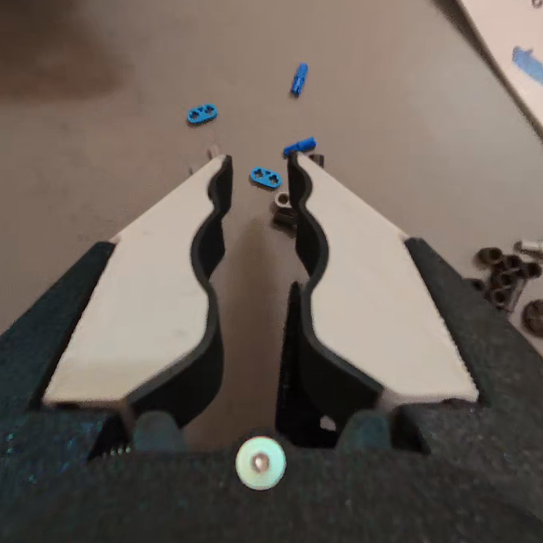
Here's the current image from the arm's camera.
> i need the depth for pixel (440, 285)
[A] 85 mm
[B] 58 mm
A
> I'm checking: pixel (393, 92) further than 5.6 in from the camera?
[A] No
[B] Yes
B
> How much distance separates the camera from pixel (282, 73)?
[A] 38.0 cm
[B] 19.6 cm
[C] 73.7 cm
B
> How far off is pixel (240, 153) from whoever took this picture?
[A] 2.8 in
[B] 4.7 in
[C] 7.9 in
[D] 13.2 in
C
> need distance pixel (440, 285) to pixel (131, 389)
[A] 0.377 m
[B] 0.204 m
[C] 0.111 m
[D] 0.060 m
D
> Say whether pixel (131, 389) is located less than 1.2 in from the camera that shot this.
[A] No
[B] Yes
A
